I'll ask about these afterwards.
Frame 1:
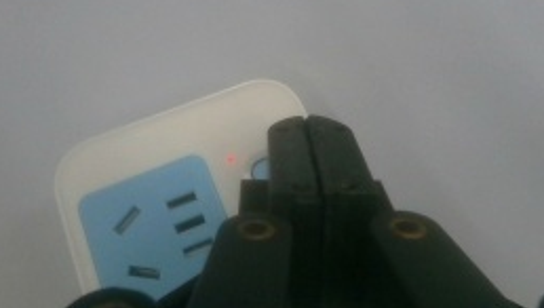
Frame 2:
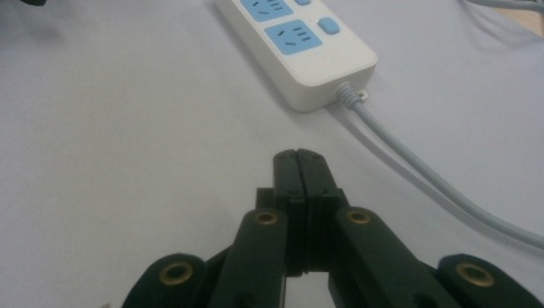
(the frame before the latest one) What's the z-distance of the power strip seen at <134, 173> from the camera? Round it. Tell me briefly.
Close to 5 inches.
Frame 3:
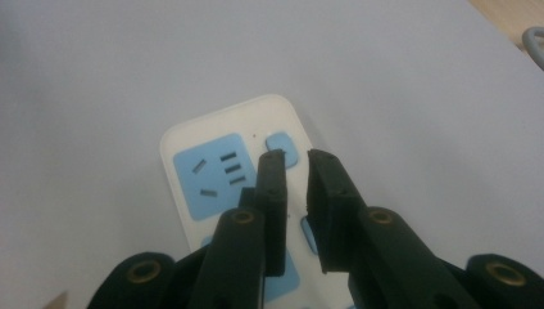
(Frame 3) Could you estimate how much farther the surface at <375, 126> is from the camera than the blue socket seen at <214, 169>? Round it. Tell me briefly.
Around 2 inches deeper.
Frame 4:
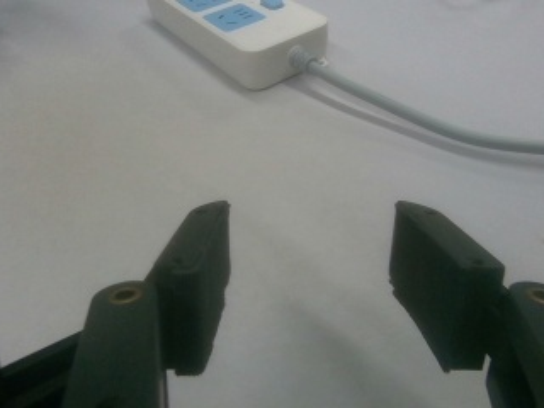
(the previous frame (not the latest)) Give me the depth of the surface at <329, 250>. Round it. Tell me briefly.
Looks like 3 inches.
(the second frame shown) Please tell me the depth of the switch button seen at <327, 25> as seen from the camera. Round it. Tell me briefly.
Roughly 9 inches.
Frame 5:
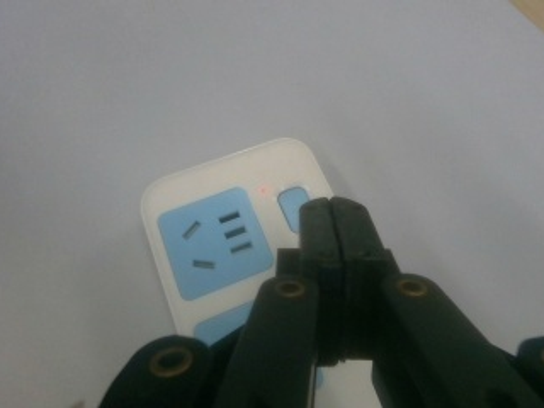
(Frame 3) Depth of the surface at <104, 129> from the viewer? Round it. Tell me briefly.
I'd estimate 7 inches.
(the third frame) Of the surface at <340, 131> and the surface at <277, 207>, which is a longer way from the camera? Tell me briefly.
The surface at <340, 131> is the farther one.
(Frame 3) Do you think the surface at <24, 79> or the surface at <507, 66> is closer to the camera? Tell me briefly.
The surface at <24, 79> is closest.
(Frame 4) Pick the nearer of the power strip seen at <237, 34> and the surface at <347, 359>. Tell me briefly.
The surface at <347, 359> sits closer.
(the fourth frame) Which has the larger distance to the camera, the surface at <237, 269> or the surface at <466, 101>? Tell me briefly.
It would be the surface at <466, 101>.
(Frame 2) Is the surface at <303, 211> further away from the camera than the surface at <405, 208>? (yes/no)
No
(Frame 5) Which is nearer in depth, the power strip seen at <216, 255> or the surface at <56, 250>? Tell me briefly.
That would be the power strip seen at <216, 255>.
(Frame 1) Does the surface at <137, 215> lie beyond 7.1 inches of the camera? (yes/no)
No
